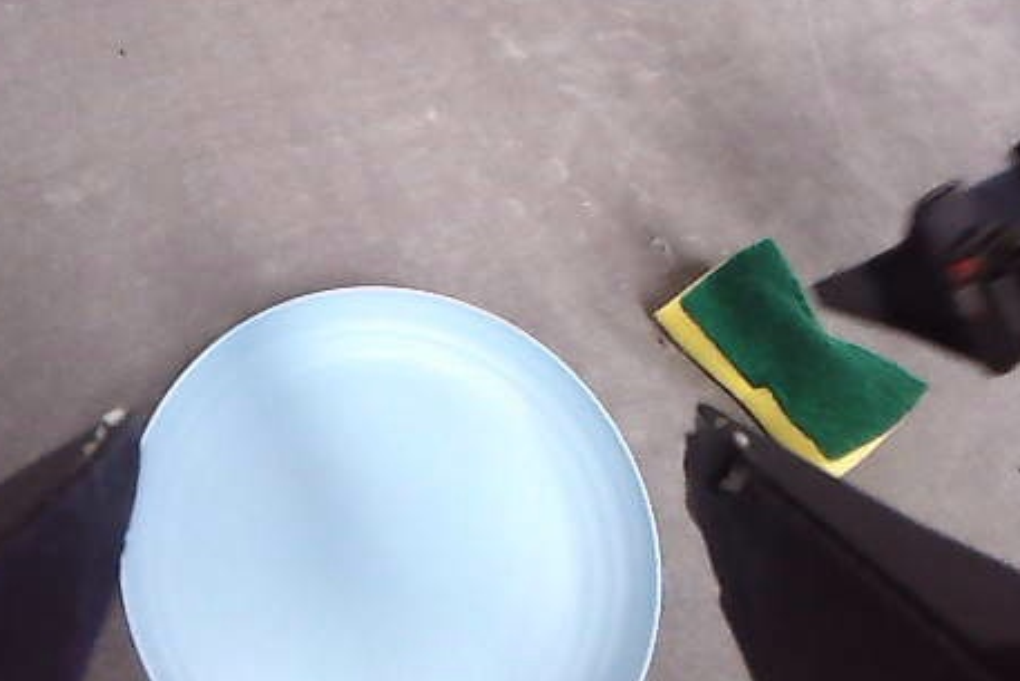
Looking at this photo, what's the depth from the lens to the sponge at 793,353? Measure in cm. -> 45.8 cm
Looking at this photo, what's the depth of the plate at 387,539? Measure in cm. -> 39.5 cm
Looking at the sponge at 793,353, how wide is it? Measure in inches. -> 2.2 in
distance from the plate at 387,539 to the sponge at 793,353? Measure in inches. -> 8.0 in
